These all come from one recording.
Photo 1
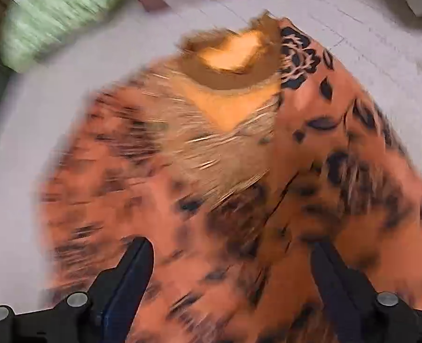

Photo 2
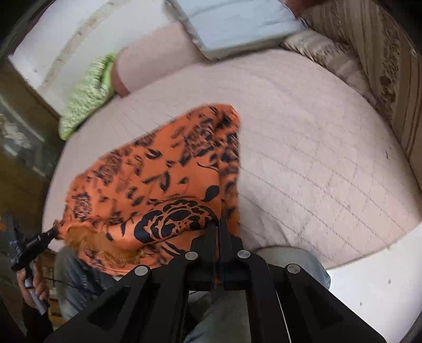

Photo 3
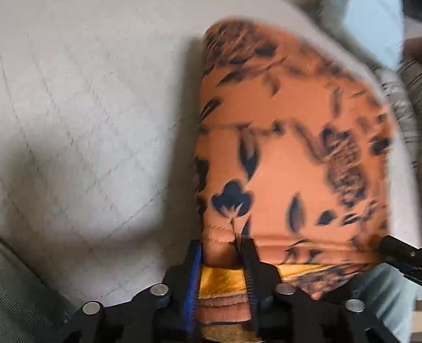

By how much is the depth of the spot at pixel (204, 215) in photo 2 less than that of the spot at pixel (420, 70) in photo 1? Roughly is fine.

9 cm.

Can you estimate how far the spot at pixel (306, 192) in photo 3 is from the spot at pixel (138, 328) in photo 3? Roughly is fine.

13 cm.

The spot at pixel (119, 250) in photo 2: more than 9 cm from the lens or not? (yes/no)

Yes.

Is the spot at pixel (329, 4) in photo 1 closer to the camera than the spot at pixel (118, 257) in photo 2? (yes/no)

No.

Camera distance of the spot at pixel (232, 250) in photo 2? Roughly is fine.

8 cm.

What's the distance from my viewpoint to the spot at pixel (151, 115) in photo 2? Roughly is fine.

41 cm.

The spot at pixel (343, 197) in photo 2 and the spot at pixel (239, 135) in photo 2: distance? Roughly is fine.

19 cm.

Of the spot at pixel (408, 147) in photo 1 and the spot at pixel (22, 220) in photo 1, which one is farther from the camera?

The spot at pixel (22, 220) in photo 1.

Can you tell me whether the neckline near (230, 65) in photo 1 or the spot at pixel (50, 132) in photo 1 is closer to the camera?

The neckline near (230, 65) in photo 1.

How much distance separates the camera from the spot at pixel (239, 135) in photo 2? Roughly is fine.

26 cm.

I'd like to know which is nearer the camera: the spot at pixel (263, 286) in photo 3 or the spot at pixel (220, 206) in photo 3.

The spot at pixel (263, 286) in photo 3.

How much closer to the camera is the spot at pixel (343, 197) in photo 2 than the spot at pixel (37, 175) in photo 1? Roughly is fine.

29 cm.

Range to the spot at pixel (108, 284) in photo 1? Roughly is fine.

8 cm.

